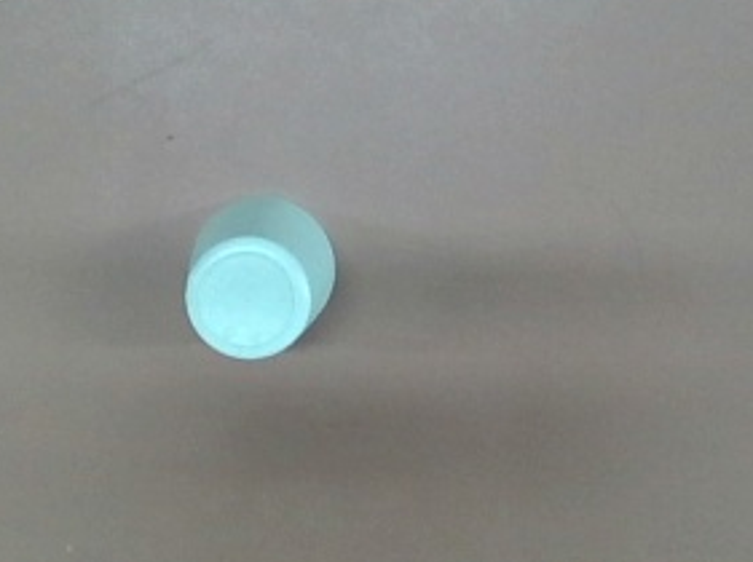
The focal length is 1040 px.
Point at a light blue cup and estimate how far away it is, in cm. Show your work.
Location: (258, 285)
Edges: (197, 247), (319, 308)
Apparent size = √((319 − 197)² + (308 − 247)²) = 136 px
Actual size ≈ 6.1 cm
Depth = focal length × actual size / apparent size = 1040 × 6.1 / 136 = 46.6 cm
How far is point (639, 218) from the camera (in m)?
0.53
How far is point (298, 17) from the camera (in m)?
0.52
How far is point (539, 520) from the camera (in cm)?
55.8
